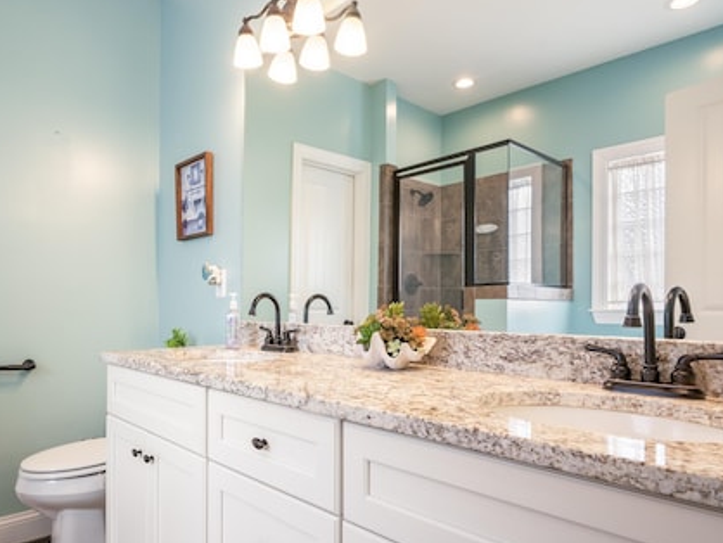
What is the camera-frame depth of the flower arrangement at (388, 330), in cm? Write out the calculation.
Edge pixels: (356, 343), (404, 310)
True size across the view ≈ 16.1 cm
Apparent size = √((404 - 356)² + (343 - 310)²) = 58 px
Focal length ≈ 490 px
Depth = focal length · true size / apparent size = 490 · 16.1 / 58 = 136.0 cm
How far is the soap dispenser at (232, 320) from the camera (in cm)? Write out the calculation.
Edge pixels: (233, 292), (233, 347)
True size across the view ≈ 21.7 cm
Apparent size = 347 - 292 = 55 px
Depth = focal length · true size / apparent size = 490 · 21.7 / 55 = 193.3 cm
